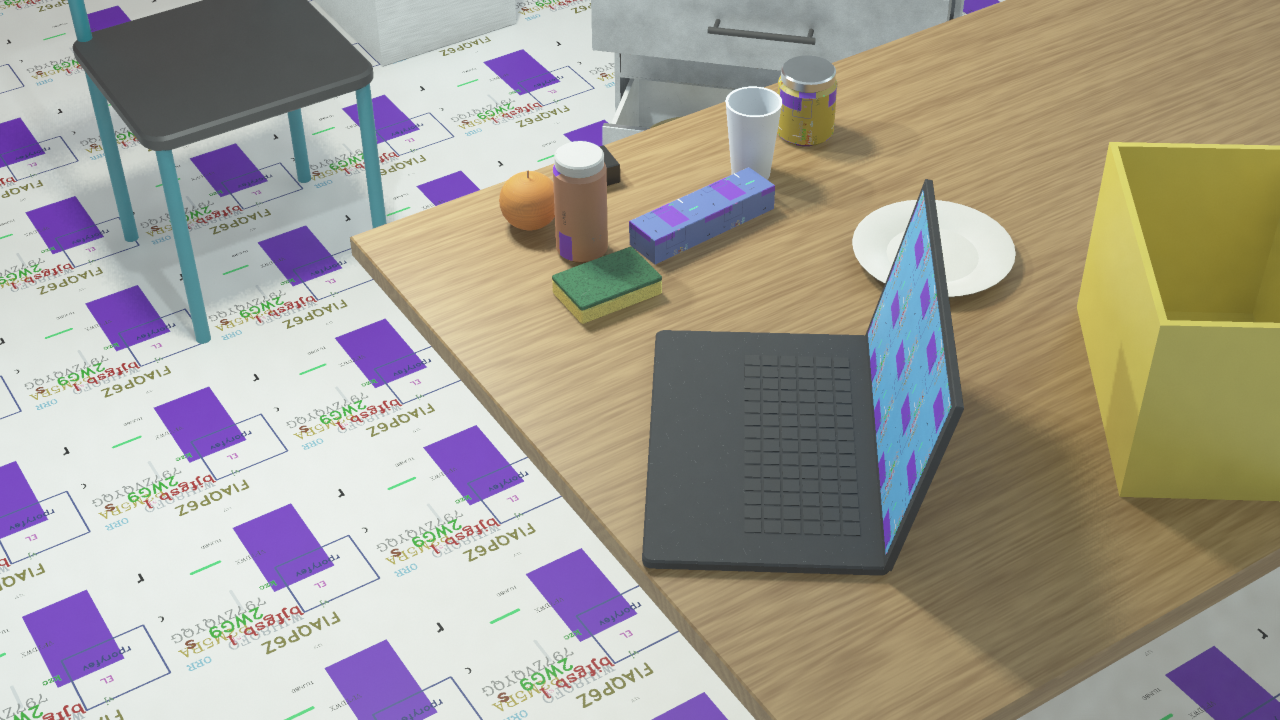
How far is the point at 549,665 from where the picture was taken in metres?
2.761

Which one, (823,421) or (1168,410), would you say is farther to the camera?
(823,421)

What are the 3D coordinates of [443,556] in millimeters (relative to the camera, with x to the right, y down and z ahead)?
(-323, 323, 2937)

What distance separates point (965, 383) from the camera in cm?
190.1

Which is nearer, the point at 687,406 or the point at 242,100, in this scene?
the point at 687,406

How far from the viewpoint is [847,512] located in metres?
1.737

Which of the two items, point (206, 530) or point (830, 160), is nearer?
point (830, 160)

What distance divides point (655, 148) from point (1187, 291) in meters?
0.673

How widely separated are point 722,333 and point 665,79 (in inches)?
48.66

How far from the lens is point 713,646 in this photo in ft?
5.337

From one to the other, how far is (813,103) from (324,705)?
119.9 cm

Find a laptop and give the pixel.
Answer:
(805, 431)

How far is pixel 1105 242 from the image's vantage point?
1.861 meters

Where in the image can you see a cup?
[752, 128]

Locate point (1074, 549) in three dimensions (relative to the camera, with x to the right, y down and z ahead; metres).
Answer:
(0.417, 0.182, 1.716)

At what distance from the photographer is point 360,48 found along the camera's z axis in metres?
4.168

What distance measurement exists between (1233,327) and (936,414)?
0.286 meters

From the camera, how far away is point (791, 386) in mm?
1879

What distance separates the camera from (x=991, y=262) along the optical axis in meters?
2.044
